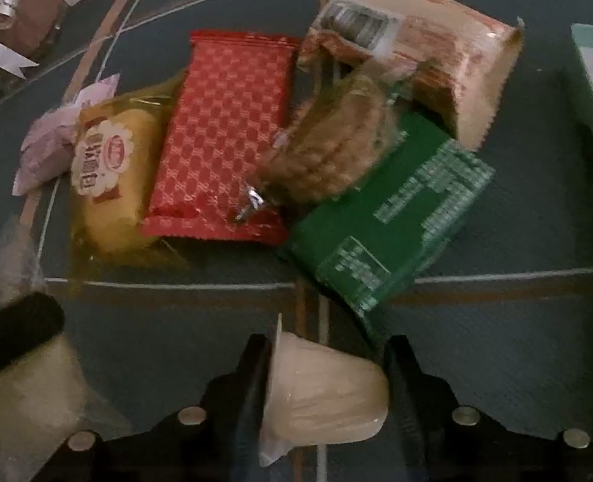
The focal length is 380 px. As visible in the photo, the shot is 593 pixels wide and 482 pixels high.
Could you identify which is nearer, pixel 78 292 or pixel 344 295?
pixel 344 295

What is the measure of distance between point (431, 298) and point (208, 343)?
9.2cm

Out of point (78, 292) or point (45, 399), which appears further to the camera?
point (78, 292)

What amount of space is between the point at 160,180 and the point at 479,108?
0.429 ft

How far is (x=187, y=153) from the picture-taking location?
0.505 ft

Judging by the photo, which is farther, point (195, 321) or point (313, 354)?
point (195, 321)

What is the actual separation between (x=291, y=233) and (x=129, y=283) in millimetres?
98

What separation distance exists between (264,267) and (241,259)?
0.039ft

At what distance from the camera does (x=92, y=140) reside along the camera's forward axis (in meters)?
0.160

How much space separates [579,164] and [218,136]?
158 mm

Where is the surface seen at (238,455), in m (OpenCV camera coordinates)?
(-0.013, 0.045, 0.069)

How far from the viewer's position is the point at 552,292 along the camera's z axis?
0.377ft

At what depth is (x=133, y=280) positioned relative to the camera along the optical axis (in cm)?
17.6

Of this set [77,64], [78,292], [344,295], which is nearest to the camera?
[344,295]

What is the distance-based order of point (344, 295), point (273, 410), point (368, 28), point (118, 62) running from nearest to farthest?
1. point (273, 410)
2. point (344, 295)
3. point (368, 28)
4. point (118, 62)

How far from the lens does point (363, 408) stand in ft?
0.327

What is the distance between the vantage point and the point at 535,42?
5.81 inches

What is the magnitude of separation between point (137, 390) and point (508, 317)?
0.531ft

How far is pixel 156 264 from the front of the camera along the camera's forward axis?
6.67 inches

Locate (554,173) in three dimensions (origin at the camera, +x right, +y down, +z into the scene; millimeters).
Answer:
(105, -28, 127)

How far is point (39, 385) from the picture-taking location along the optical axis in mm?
104

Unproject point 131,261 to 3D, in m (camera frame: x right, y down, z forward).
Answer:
(-0.075, 0.009, 0.160)

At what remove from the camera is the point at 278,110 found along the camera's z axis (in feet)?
0.555
